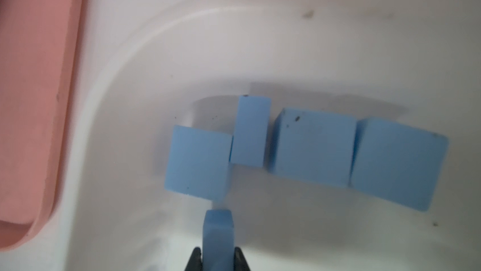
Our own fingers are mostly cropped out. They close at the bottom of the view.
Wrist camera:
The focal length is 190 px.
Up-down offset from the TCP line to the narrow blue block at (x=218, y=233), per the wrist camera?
Up by 0.017 meters.
